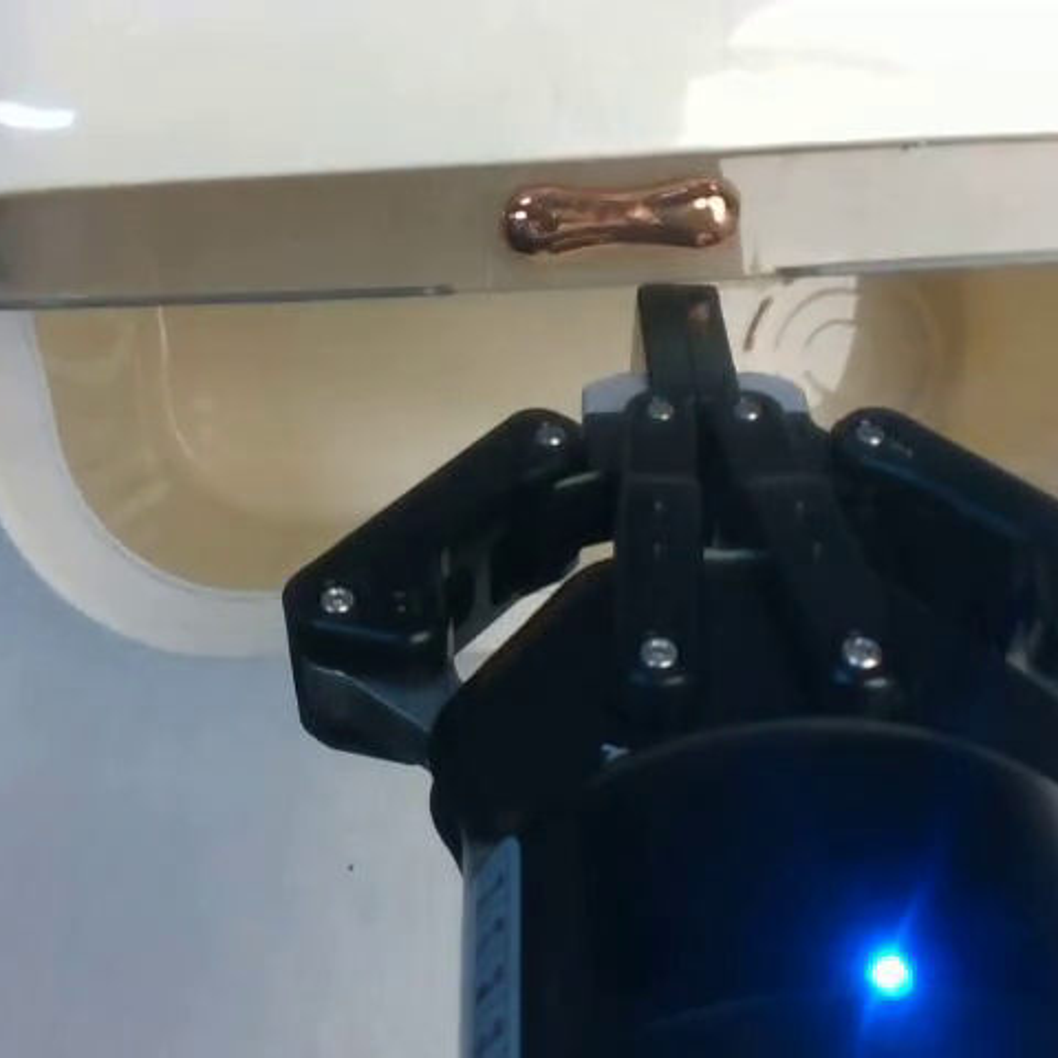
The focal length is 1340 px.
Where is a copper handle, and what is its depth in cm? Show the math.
Pixel: (620, 217)
Edge pixels: (501, 220), (739, 211)
Size in the image = sqrt((739 - 501)**2 + (220 - 211)**2) = 238 px
Physical size ~ 4.5 cm
Depth = focal length * physical size / size in the image = 1340 * 4.5 / 238 = 25.3 cm
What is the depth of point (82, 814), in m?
0.56
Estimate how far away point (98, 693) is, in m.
0.55
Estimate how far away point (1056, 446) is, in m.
0.40
